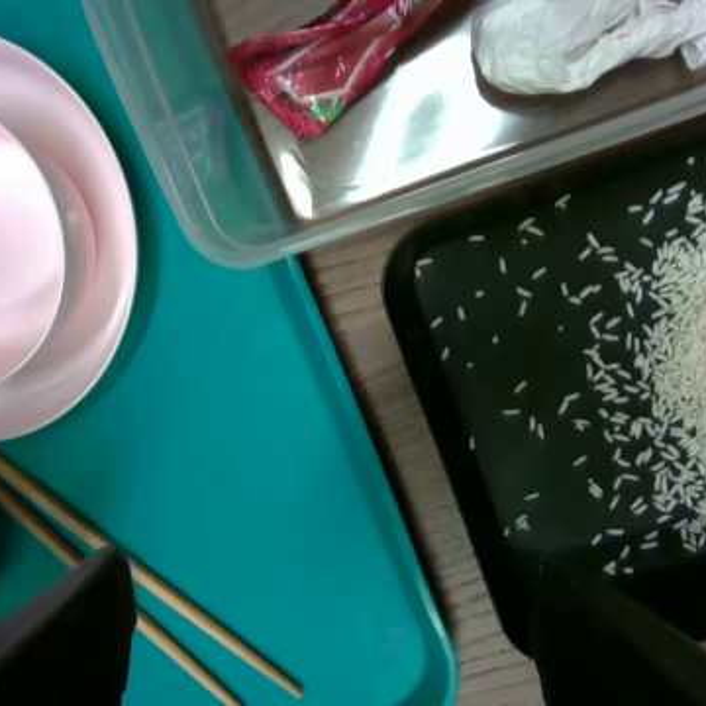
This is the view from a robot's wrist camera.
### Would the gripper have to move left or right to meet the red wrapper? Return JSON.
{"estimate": "left"}

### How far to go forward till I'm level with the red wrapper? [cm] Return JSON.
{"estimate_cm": 20.5}

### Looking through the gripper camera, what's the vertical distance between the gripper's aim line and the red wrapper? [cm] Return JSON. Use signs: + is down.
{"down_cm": -6.8}

